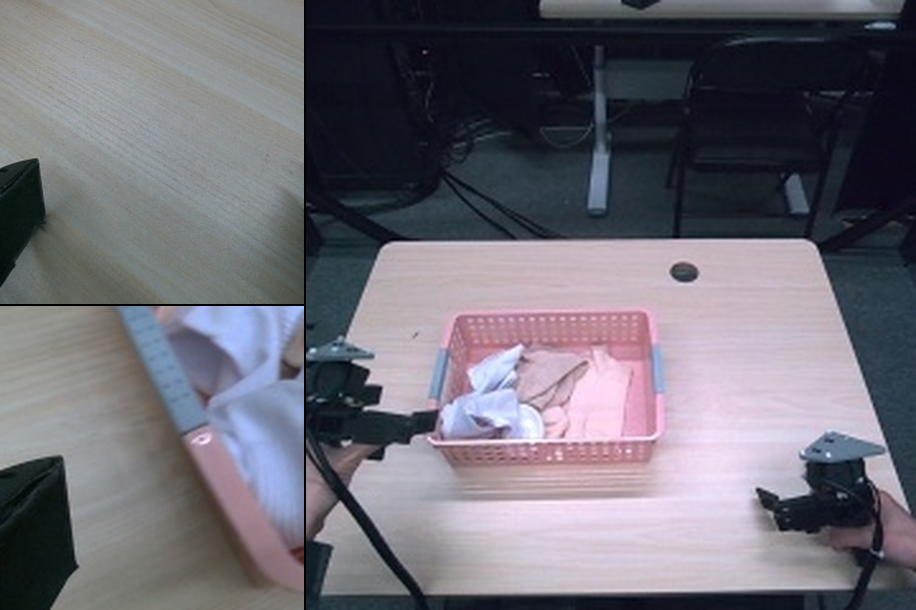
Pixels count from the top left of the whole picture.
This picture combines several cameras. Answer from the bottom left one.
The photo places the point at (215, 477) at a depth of 15.5 centimeters.
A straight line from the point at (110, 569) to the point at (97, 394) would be 9.1 centimeters long.
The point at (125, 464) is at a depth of 24.7 centimeters.
